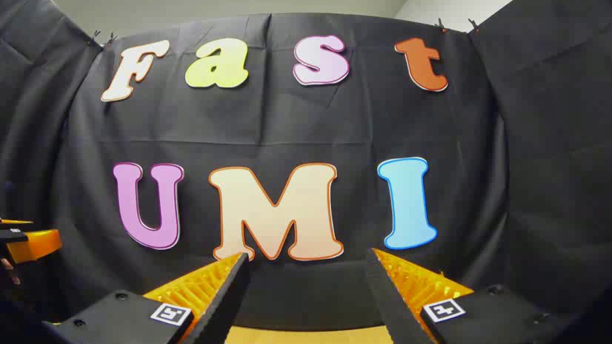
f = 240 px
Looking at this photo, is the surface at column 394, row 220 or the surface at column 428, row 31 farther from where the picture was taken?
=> surface at column 428, row 31
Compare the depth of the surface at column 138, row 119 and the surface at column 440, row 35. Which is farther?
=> surface at column 440, row 35
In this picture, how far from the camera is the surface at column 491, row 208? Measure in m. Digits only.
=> 0.634
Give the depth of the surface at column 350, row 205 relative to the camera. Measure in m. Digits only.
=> 0.629
